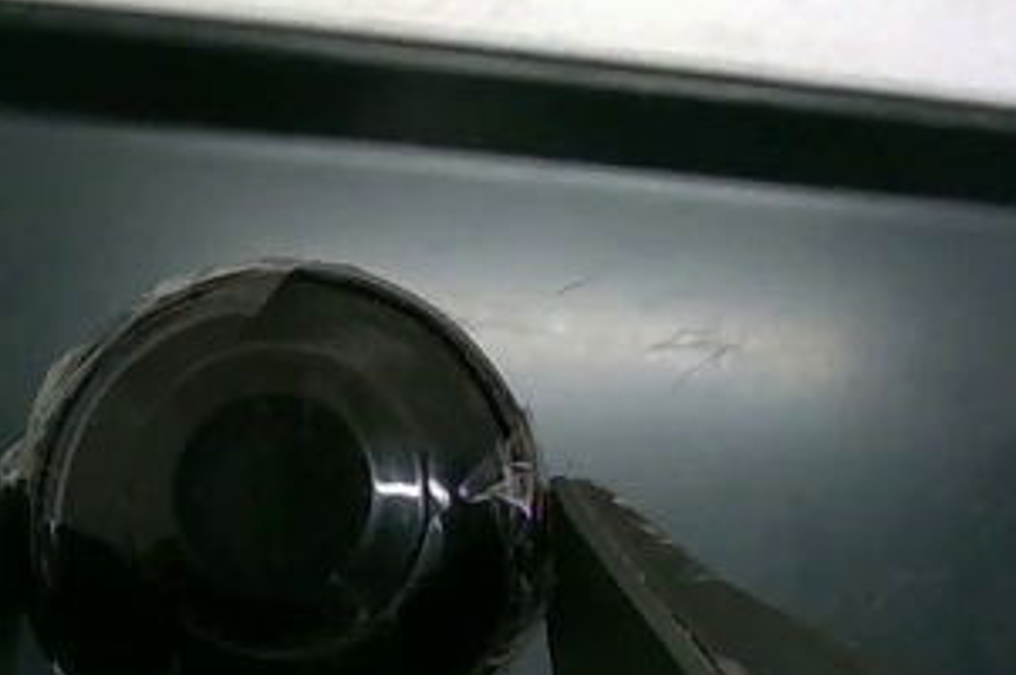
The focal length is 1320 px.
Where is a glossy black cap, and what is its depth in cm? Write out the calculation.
Location: (285, 477)
Opposite edges: (34, 556), (541, 503)
Span in pixels = sqrt((541 - 34)**2 + (556 - 503)**2) = 510 px
Physical span ~ 5.4 cm
Depth = focal length * physical span / span in pixels = 1320 * 5.4 / 510 = 14.0 cm
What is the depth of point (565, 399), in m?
0.273
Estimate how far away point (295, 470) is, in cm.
13.0
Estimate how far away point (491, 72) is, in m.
0.255
